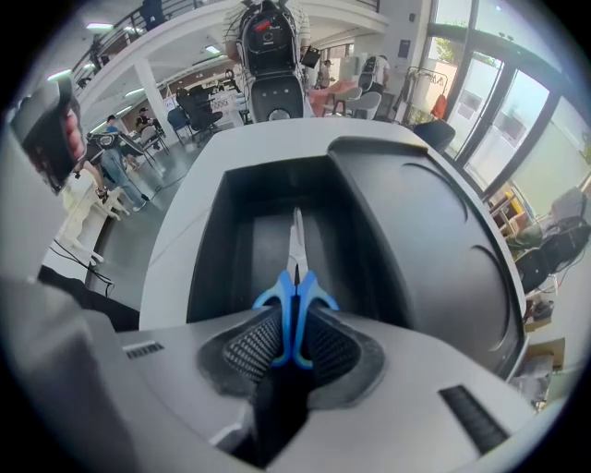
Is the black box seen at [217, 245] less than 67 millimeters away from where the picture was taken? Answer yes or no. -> no
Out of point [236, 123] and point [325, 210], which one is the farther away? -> point [236, 123]
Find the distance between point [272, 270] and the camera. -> 156 millimeters
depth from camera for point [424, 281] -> 61 millimeters
